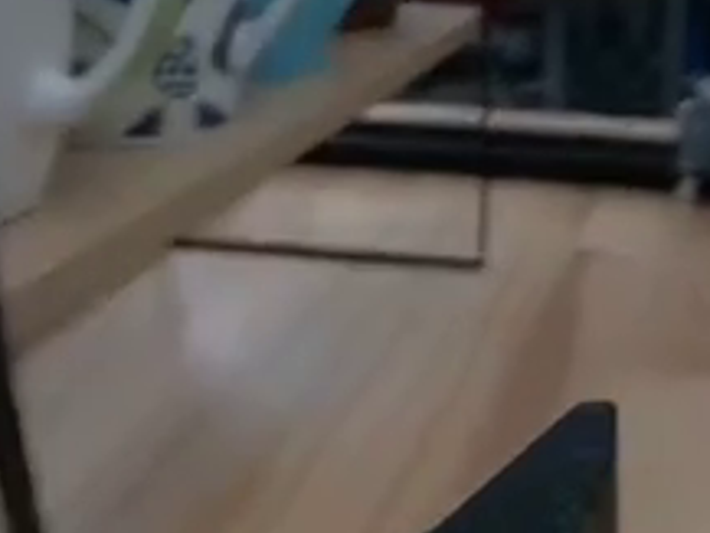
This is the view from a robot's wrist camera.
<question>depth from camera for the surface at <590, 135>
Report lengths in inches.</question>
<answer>31.4</answer>
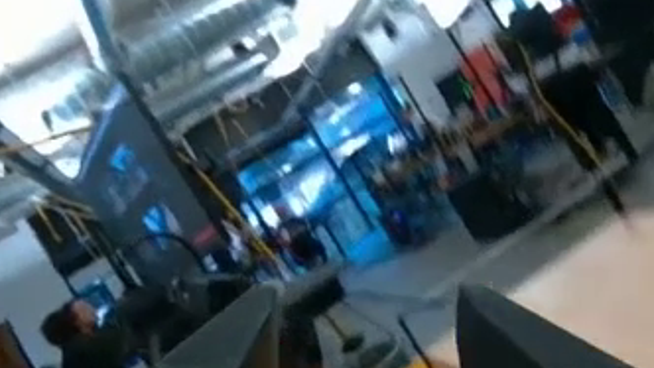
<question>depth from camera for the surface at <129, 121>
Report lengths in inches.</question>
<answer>48.7</answer>
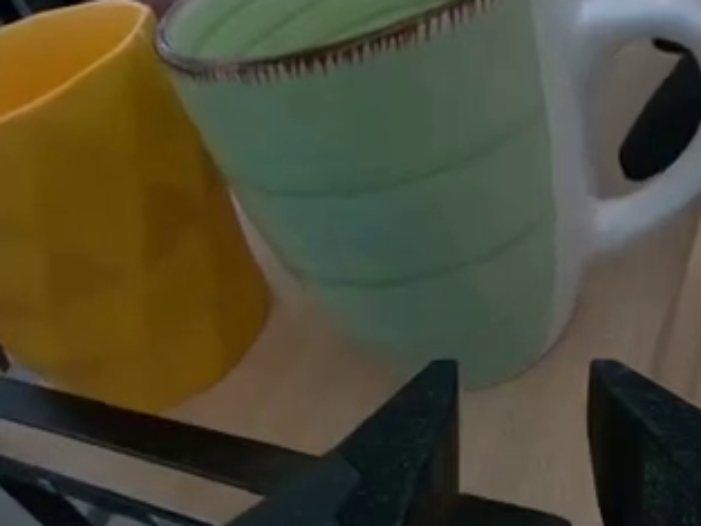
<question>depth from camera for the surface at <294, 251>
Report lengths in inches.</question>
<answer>6.7</answer>
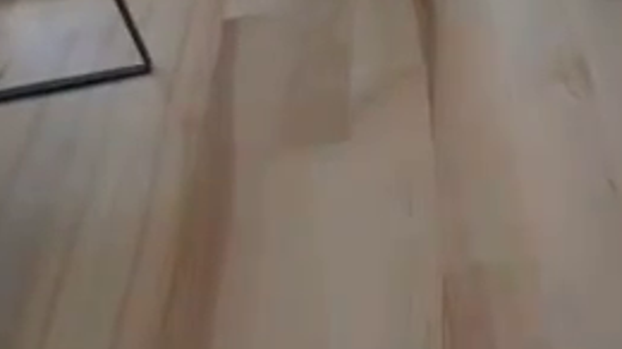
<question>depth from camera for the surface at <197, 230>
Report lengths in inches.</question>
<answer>16.7</answer>
